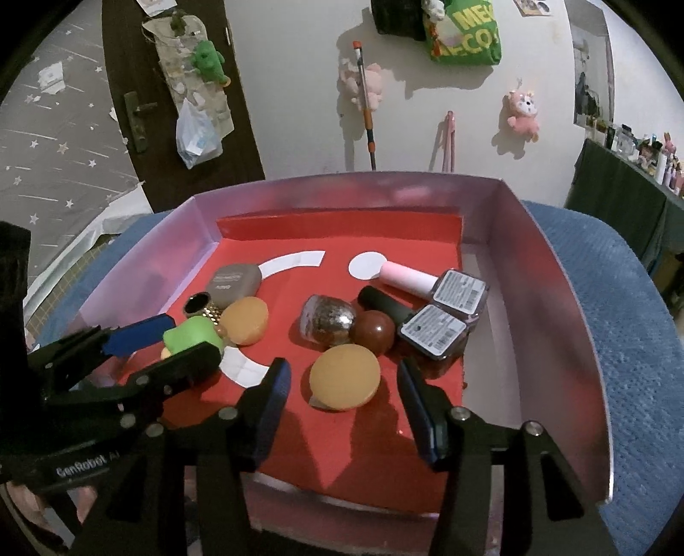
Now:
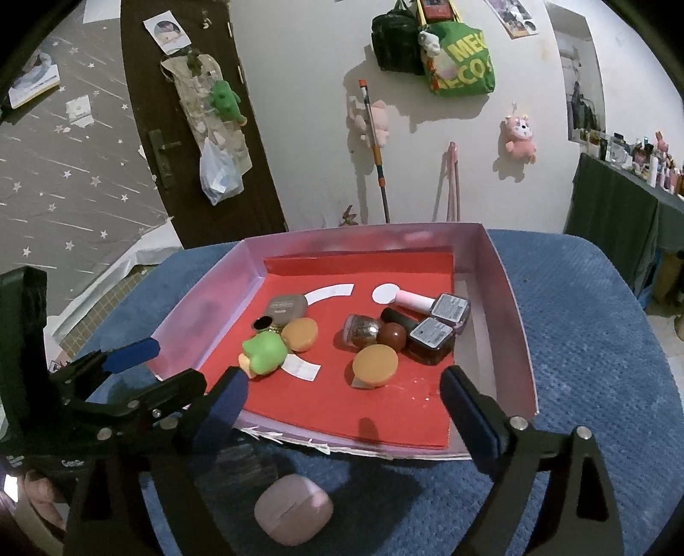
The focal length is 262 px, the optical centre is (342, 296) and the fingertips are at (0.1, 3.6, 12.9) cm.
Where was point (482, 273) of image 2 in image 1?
[498, 245]
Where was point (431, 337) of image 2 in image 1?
[433, 338]
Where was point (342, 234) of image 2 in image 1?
[314, 186]
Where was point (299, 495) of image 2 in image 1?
out of view
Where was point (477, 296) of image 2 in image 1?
[492, 276]
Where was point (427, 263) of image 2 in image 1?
[425, 227]
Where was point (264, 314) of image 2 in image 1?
[202, 290]
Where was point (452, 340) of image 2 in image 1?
[464, 343]
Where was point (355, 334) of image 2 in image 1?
[318, 326]
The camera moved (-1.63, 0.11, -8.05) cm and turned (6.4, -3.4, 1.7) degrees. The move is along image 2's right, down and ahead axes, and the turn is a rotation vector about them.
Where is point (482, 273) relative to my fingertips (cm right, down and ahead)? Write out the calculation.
Match in image 1: (498, 245)
Lens distortion: too large to triangulate
Depth ≈ 25.4 cm
Right of the camera ≈ 15.0 cm
Down from the camera ≈ -2.6 cm
From the fingertips = (right, down, depth) − fingertips = (15.0, -2.6, 25.4) − (0.1, 3.6, 12.9) = (14.9, -6.2, 12.5) cm
Between the fingers? no
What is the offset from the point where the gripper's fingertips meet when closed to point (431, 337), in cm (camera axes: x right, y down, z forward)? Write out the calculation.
Match in image 1: (433, 338)
Lens distortion: small
Without the rotation = (433, 338) rotated by (-6.4, 3.4, -1.7) degrees = (455, 367)
Disparity in y = 367 − 337 = 30 px
Pixels from centre = 367 − 296 = 71 px
Depth = (focal length × move down − pixels from centre × move ahead) / disparity = (262 × 0.11 − 71 × (-8.05)) / 30 = (28.82 − (-571.55)) / 30 = 600.37 / 30 = 20.0 cm
Right of the camera ≈ 7.1 cm
Down from the camera ≈ 3.3 cm
From the fingertips = (right, down, depth) − fingertips = (7.1, 3.3, 20.0) − (0.1, 3.6, 12.9) = (7.0, -0.3, 7.1) cm
Between the fingers? no
